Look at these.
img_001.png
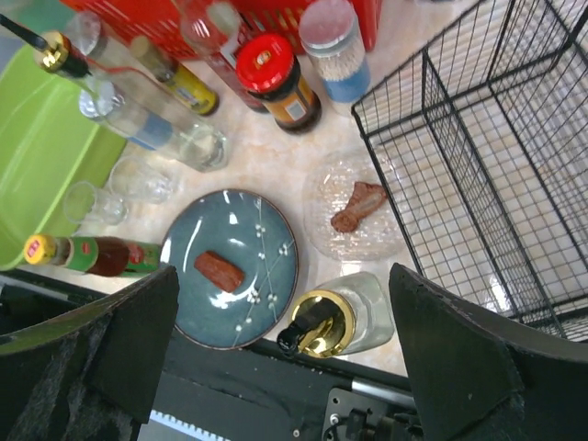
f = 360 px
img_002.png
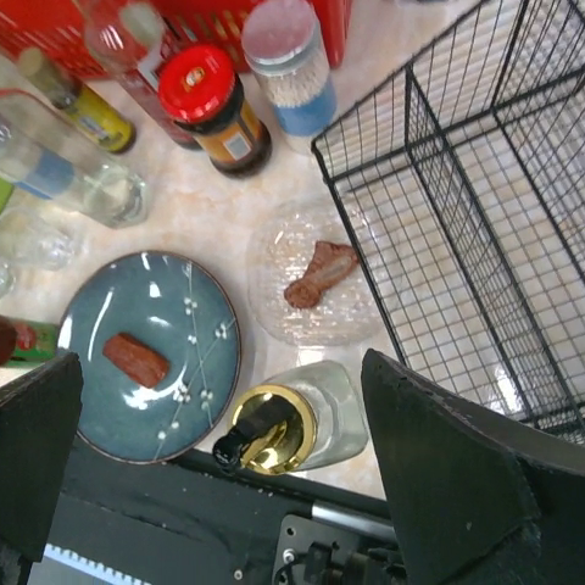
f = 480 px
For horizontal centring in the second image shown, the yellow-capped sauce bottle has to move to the right.
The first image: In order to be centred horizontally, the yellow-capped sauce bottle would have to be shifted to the right.
